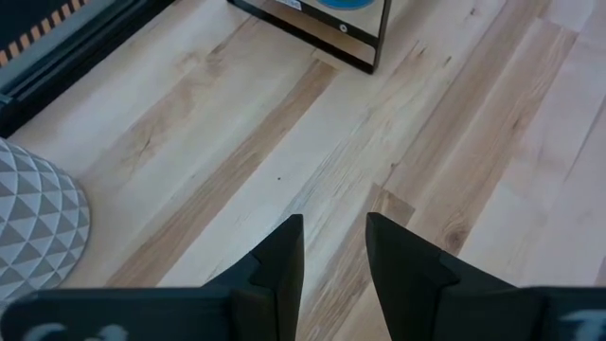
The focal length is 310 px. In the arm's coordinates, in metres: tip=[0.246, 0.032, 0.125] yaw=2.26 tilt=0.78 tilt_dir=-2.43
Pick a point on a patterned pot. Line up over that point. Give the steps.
Patterned pot: pixel (44, 216)
Where the gripper would land: (324, 274)
Gap right in the picture ≈ -0.198 m
Gap up in the picture ≈ 0.035 m
Picture right, in the arm's axes = (cos(yaw), sin(yaw)) = (cos(2.26), sin(2.26)) = (-0.636, 0.772)
Picture up, in the arm's axes = (-sin(yaw), cos(yaw)) = (-0.772, -0.636)
Move = gap right × picture right + gap up × picture up = -0.198 × (-0.636, 0.772) + 0.035 × (-0.772, -0.636) = (0.099, -0.175) m
Goal = tip + move = (0.246, 0.032) + (0.099, -0.175) = (0.345, -0.143) m
Distance to move = √(0.099² + (-0.175)²) = 0.201 m
Lined up before the move (within 0.02 m)? 0.201 ≥ 0.02, so no
